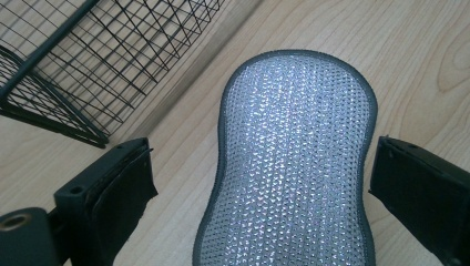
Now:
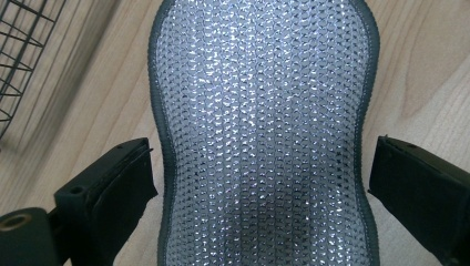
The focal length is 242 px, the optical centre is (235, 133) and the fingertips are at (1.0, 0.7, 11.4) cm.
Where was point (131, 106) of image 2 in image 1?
[200, 128]
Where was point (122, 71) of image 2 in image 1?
[200, 105]
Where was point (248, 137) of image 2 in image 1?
[281, 153]
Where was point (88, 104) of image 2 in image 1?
[172, 122]
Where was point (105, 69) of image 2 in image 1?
[189, 102]
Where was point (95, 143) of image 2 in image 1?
[169, 149]
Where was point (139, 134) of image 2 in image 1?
[202, 147]
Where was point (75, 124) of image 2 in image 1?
[160, 134]
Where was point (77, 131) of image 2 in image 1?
[159, 139]
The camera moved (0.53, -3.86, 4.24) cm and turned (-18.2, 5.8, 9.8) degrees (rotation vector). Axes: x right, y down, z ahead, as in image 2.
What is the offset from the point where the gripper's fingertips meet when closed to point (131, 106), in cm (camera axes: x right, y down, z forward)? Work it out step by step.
In image 1: (200, 128)
Lens distortion: small
With the camera's turn undone = (200, 128) rotated by (18.2, -5.8, -9.8) degrees = (164, 56)
Disparity in y = 56 - 106 = -50 px
Pixels from centre = 56 - 133 = -77 px
Depth = (focal length × move down - pixels from centre × move ahead) / disparity = (242 × (-3.86) - (-77) × 4.24) / (-50) = (-934.12 - (-326.48)) / (-50) = -607.64 / (-50) = 12.2 cm
Right of the camera = (x - centre x) × depth / focal length = (131 - 235) × 12.2 / 242 = -5.2 cm
Down from the camera = (y - centre y) × depth / focal length = (106 - 133) × 12.2 / 242 = -1.4 cm
From the fingertips = (right, down, depth) - fingertips = (-5.2, -1.4, 12.2) - (1.0, 0.7, 11.4) = (-6.2, -2.1, 0.8) cm
Is that point where the fingertips would close? no
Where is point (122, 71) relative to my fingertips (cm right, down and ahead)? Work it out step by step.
In image 1: (200, 105)
Lens distortion: small
With the camera's turn undone = (200, 105) rotated by (18.2, -5.8, -9.8) degrees = (158, 30)
Disparity in y = 30 - 71 = -41 px
Pixels from centre = 30 - 133 = -103 px
Depth = (focal length × move down - pixels from centre × move ahead) / disparity = (242 × (-3.86) - (-103) × 4.24) / (-41) = (-934.12 - (-436.72)) / (-41) = -497.4 / (-41) = 12.1 cm
Right of the camera = (x - centre x) × depth / focal length = (122 - 235) × 12.1 / 242 = -5.6 cm
Down from the camera = (y - centre y) × depth / focal length = (71 - 133) × 12.1 / 242 = -3.1 cm
From the fingertips = (right, down, depth) - fingertips = (-5.6, -3.1, 12.1) - (1.0, 0.7, 11.4) = (-6.6, -3.8, 0.7) cm
Is that point where the fingertips would close? no
